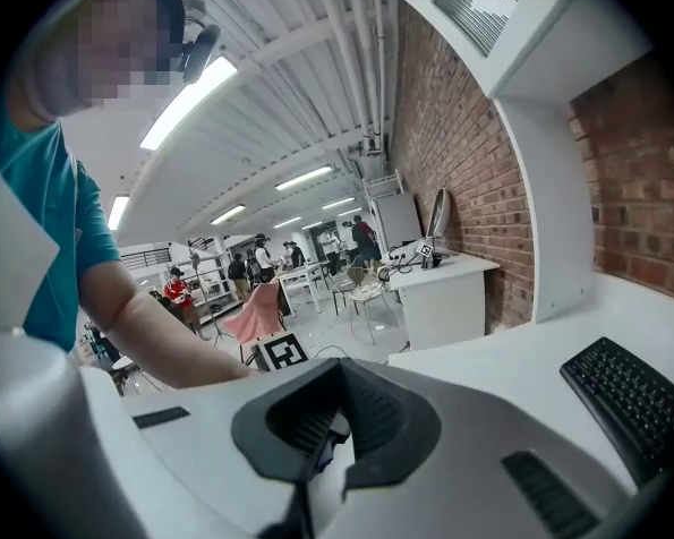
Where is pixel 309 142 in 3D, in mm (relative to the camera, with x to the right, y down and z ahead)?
(-479, -2226, 2622)

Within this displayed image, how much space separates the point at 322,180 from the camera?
12.973 ft

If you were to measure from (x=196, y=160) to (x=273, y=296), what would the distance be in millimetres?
2421

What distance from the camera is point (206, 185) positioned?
2.741m

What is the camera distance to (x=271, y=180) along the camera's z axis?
3.247 m

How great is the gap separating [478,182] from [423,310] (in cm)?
79.4

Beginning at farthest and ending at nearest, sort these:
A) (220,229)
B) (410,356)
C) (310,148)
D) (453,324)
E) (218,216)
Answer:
1. (220,229)
2. (218,216)
3. (310,148)
4. (453,324)
5. (410,356)

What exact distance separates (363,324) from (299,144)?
10.080ft

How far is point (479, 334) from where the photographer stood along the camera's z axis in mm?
814

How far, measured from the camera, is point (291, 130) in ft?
7.179

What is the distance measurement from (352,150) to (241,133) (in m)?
2.115

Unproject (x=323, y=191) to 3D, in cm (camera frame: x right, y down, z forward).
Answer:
(-35.0, -198.7, 420.6)

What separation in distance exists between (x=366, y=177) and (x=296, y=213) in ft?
6.701

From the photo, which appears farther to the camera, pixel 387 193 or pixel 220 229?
pixel 220 229

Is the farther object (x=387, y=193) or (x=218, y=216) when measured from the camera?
(x=218, y=216)

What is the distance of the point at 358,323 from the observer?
2163mm

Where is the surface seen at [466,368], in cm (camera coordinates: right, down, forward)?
(24.8, 18.9, 25.3)

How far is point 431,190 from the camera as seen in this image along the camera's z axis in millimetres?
1547

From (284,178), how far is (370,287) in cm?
296.6

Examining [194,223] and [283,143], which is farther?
[194,223]

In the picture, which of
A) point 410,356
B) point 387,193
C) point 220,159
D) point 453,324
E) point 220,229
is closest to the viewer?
point 410,356

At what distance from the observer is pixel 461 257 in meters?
1.057

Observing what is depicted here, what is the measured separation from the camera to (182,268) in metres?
4.197
